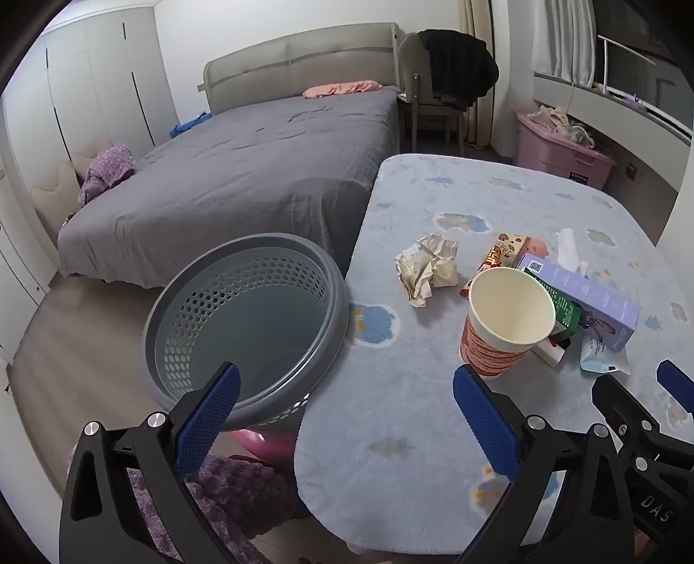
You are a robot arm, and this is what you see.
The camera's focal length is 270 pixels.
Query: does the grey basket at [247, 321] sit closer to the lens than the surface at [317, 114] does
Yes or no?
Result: Yes.
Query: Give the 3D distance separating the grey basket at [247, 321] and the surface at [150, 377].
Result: 22.2 centimetres.
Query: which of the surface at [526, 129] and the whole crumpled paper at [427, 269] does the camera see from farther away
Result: The surface at [526, 129].
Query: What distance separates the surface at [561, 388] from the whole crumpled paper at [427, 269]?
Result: 18.8 centimetres.
